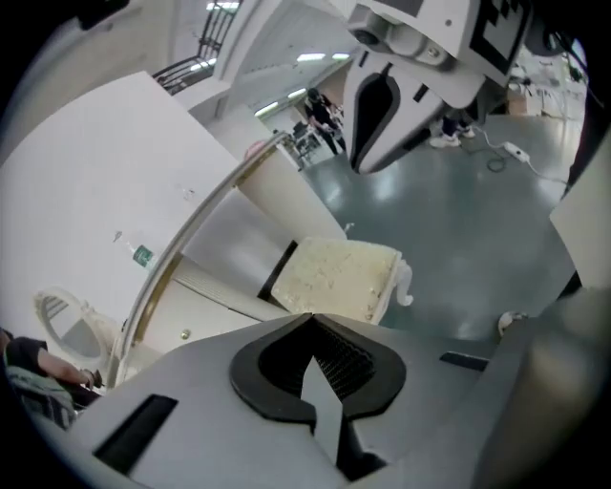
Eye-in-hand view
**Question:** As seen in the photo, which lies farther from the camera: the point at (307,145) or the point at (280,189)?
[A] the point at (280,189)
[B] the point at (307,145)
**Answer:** [B]

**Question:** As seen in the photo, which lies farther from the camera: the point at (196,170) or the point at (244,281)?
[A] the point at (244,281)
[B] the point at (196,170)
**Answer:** [A]

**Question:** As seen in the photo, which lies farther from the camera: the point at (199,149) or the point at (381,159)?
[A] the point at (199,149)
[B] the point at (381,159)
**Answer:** [A]

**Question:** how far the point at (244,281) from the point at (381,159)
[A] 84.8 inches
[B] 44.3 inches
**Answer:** [B]

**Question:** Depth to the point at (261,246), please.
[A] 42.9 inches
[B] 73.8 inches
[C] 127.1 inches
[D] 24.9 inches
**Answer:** [A]

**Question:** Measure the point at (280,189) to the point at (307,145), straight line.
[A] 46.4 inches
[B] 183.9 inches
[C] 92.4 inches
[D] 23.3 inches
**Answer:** [B]

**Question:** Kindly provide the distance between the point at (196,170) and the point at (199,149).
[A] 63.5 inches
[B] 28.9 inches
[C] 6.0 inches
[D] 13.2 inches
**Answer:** [C]

